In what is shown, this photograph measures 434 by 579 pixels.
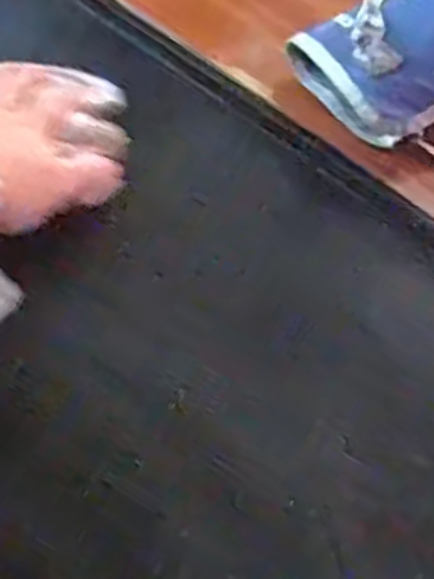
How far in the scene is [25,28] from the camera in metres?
0.680

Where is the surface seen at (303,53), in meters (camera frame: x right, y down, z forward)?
(0.059, -0.164, 0.612)

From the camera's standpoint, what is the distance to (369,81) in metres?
0.584

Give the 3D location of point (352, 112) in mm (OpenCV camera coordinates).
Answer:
(89, -119, 593)

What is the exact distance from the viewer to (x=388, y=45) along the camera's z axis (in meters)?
0.580

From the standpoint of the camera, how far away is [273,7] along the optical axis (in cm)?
79.0

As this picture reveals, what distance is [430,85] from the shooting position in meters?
0.583

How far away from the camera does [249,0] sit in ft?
2.584

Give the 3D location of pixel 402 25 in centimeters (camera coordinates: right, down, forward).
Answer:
(12.0, -17.3, 58.5)

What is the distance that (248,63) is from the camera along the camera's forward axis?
76.9cm

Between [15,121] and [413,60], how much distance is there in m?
0.262

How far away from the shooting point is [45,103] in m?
0.568

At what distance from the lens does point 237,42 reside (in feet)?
2.539
